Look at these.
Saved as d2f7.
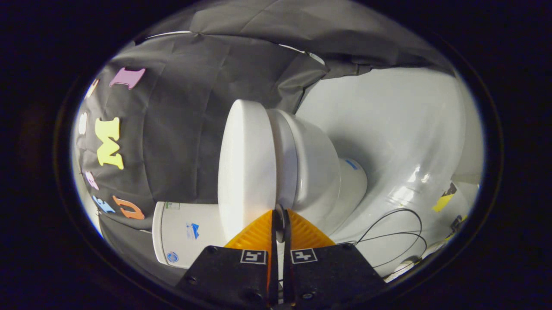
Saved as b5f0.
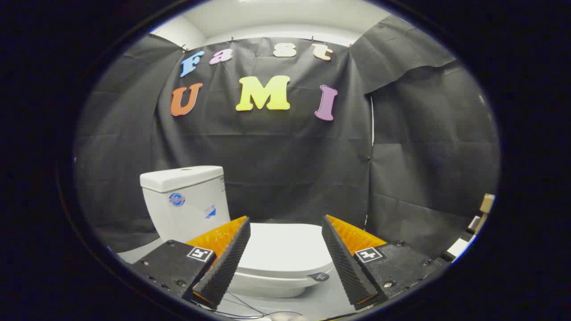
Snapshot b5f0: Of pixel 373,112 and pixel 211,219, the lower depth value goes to pixel 211,219.
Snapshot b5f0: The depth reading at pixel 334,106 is 97.4 cm.
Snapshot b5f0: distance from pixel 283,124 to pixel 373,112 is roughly 67.5 cm
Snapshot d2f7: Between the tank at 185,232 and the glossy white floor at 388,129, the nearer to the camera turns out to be the tank.
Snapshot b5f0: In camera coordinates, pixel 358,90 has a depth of 87.5 cm.
